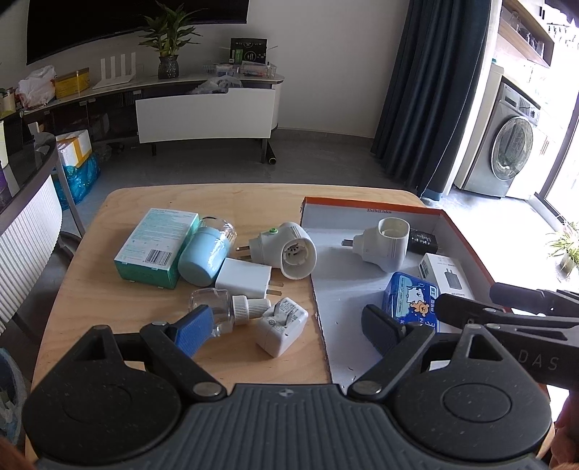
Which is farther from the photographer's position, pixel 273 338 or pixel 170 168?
pixel 170 168

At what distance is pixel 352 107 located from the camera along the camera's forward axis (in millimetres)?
1484

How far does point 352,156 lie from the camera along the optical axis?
1539 mm

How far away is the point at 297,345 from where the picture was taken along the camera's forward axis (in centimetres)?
23.8

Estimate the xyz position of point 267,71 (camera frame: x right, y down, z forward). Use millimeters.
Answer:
(-104, -830, 1082)

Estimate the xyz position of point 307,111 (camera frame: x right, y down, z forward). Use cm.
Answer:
(11.1, -81.1, 147.4)

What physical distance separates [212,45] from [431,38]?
1.108 metres

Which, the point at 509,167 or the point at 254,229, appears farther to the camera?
the point at 509,167

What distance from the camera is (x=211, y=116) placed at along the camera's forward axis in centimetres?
98.6

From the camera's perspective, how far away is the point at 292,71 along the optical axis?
128.2cm

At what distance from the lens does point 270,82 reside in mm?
1040

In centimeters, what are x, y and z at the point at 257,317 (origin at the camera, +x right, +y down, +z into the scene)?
(-2.9, 6.4, 23.9)

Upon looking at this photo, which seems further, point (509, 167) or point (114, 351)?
point (509, 167)

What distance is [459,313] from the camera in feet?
0.434

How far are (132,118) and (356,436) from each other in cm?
150.0

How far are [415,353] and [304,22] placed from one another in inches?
62.71

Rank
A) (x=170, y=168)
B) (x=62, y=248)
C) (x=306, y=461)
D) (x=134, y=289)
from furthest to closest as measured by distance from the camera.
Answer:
(x=170, y=168)
(x=62, y=248)
(x=134, y=289)
(x=306, y=461)

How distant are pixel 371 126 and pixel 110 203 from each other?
165.1cm

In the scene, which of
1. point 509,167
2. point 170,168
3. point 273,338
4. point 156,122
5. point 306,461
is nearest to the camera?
point 306,461

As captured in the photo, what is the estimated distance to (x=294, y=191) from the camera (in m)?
0.434

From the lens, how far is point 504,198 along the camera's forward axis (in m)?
1.639

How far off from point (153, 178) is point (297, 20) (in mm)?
1113

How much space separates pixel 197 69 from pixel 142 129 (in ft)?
1.666
